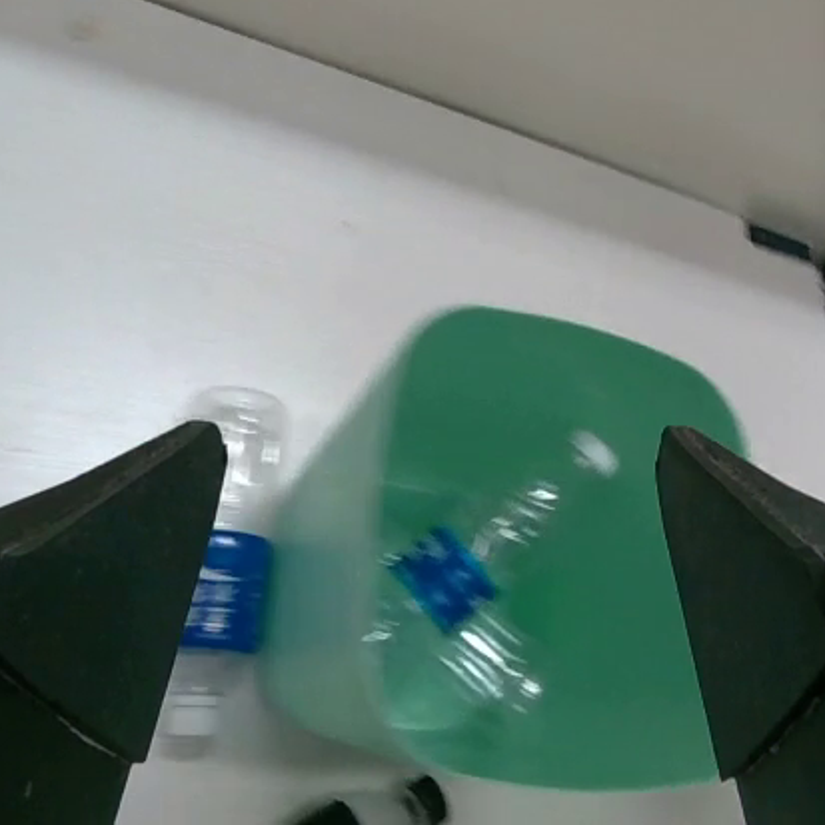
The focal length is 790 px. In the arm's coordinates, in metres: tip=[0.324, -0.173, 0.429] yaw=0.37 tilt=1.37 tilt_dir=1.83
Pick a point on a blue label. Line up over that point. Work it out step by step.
Blue label: at (224, 620)
Spot straight below the gripper: (139, 643)
Error right in the picture ≈ 0.038 m
Error up in the picture ≈ 0.010 m
Picture right, in the arm's axes = (cos(yaw), sin(yaw)) = (cos(0.37), sin(0.37)) = (0.932, 0.362)
Picture up, in the arm's axes = (-sin(yaw), cos(yaw)) = (-0.362, 0.932)
Move = error right × picture right + error up × picture up = 0.038 × (0.932, 0.362) + 0.010 × (-0.362, 0.932) = (0.032, 0.023) m
Target = tip + move = (0.324, -0.173) + (0.032, 0.023) = (0.356, -0.150) m
Length of the move = √(0.032² + 0.023²) = 0.039 m
Lined up to begin with (within 0.02 m)? 0.039 ≥ 0.02, so no
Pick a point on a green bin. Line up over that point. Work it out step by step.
Green bin: at (486, 386)
Spot straight below the gripper: (139, 643)
Error right in the picture ≈ 0.143 m
Error up in the picture ≈ 0.130 m
Picture right, in the arm's axes = (cos(yaw), sin(yaw)) = (cos(0.37), sin(0.37)) = (0.932, 0.362)
Picture up, in the arm's axes = (-sin(yaw), cos(yaw)) = (-0.362, 0.932)
Move = error right × picture right + error up × picture up = 0.143 × (0.932, 0.362) + 0.130 × (-0.362, 0.932) = (0.086, 0.173) m
Target = tip + move = (0.324, -0.173) + (0.086, 0.173) = (0.410, 0.000) m
Length of the move = √(0.086² + 0.173²) = 0.193 m
Lined up to begin with (within 0.02 m)? 0.193 ≥ 0.02, so no
